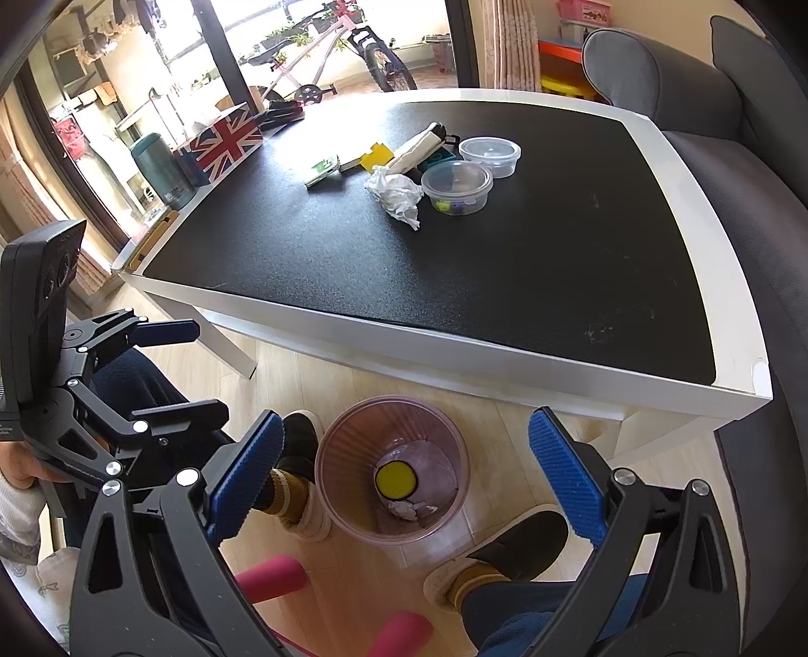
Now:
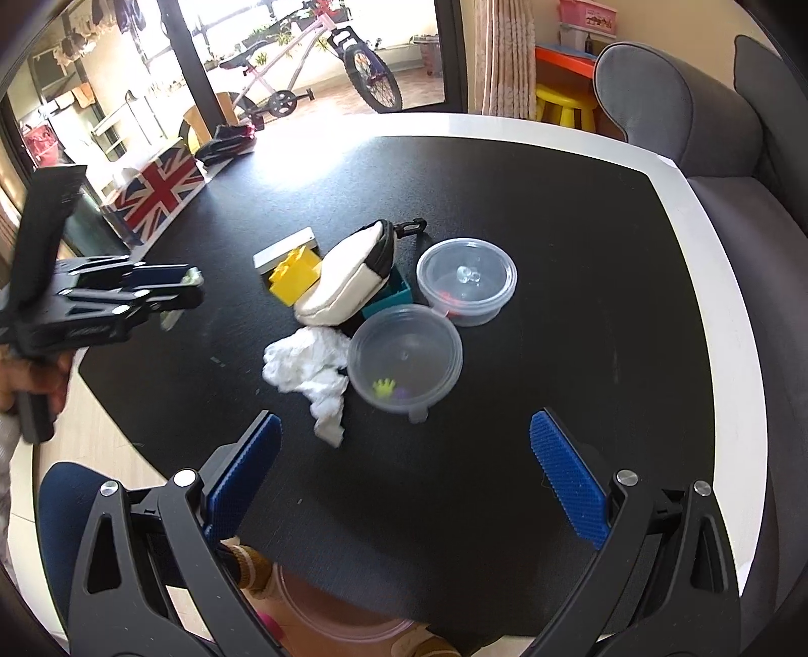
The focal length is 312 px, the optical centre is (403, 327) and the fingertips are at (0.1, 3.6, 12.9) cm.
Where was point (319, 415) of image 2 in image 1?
[404, 210]
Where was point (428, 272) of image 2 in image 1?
[465, 148]
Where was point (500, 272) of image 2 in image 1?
[510, 149]
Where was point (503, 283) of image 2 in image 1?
[512, 152]
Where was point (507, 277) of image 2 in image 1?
[514, 150]
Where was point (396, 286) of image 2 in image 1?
[445, 157]
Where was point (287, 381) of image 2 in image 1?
[381, 193]
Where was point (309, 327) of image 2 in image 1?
[392, 174]
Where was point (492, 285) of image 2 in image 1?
[506, 152]
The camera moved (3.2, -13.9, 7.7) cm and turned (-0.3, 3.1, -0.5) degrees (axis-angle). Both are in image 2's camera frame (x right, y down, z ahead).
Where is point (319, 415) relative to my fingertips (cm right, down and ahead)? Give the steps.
In image 1: (404, 210)
Lens distortion: small
Without the rotation = (404, 210) rotated by (0.3, -3.1, 0.5) degrees = (388, 208)
Disparity in y = 208 - 415 = -207 px
Pixels from centre = 208 - 327 = -119 px
Depth = (focal length × move down - pixels from centre × move ahead) / disparity = (312 × (-13.9) - (-119) × 7.7) / (-207) = (-4336.8 - (-916.3)) / (-207) = -3420.5 / (-207) = 16.5 cm
Right of the camera ≈ -4.7 cm
Down from the camera ≈ 4.9 cm
From the fingertips = (right, down, depth) - fingertips = (-4.7, 4.9, 16.5) - (0.1, 3.6, 12.9) = (-4.8, 1.3, 3.6) cm
Is that point where the fingertips would close? no
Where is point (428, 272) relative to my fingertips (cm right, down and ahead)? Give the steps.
In image 1: (465, 148)
Lens distortion: too large to triangulate
Depth ≈ 18.5 cm
Right of the camera = (x - centre x) × depth / focal length = (428 - 403) × 18.5 / 312 = 1.5 cm
Down from the camera = (y - centre y) × depth / focal length = (272 - 327) × 18.5 / 312 = -3.3 cm
From the fingertips = (right, down, depth) - fingertips = (1.5, -3.3, 18.5) - (0.1, 3.6, 12.9) = (1.4, -6.9, 5.6) cm
Is that point where the fingertips would close? no
